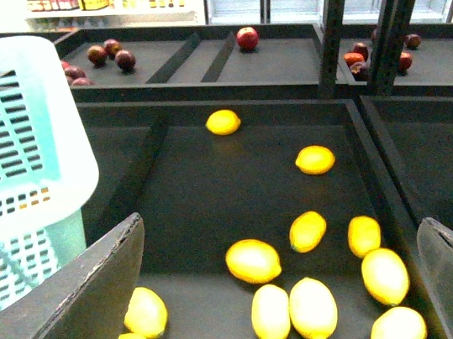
To centre the lemon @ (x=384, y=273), which direction would be counterproductive to pan, left or right?
left
Measuring sideways from the lemon, which edge of the frame, left or right, could a ruler reach only in the longest distance?
left
